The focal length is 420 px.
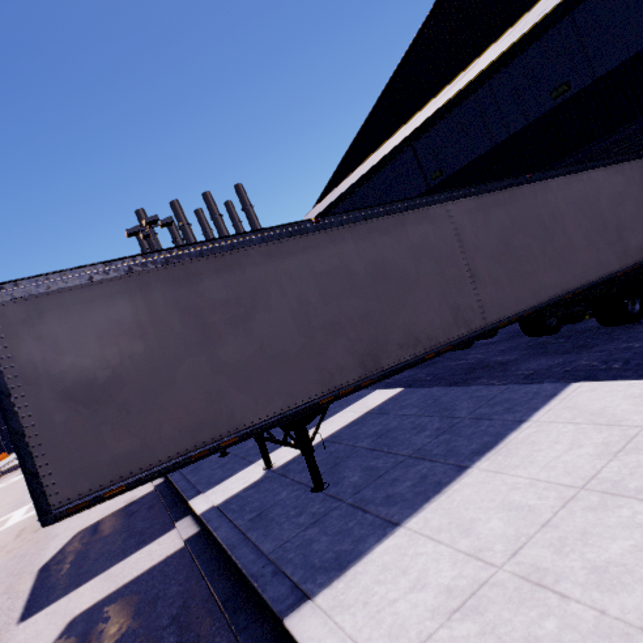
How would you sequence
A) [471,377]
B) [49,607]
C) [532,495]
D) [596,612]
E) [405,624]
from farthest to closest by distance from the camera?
[471,377] > [49,607] > [532,495] > [405,624] > [596,612]

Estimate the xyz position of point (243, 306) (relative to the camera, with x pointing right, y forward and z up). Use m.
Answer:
(-1.15, 6.02, 0.21)

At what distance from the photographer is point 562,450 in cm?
487

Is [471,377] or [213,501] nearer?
[213,501]

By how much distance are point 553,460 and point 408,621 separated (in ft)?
8.20

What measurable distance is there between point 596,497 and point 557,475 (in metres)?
0.55

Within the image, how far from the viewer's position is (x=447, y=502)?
4694mm

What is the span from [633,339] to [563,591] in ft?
27.3

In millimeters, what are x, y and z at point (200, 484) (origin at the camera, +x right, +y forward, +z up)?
(-2725, 8974, -3633)

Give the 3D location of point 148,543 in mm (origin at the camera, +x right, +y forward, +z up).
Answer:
(-3334, 7558, -4240)

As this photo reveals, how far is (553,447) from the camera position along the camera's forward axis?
4990 millimetres

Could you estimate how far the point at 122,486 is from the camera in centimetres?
485

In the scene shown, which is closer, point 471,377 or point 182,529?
point 182,529

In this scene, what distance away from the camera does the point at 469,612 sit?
3153mm

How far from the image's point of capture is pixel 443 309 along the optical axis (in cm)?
782

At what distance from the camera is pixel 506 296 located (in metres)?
8.65

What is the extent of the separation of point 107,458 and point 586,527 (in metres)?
4.99

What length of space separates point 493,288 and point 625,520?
5.56 metres

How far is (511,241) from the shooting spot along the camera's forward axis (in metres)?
8.99

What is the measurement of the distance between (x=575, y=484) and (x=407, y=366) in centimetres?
327

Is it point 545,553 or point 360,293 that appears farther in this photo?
point 360,293

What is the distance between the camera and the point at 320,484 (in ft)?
20.6

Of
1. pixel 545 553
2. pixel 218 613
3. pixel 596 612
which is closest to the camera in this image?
pixel 596 612
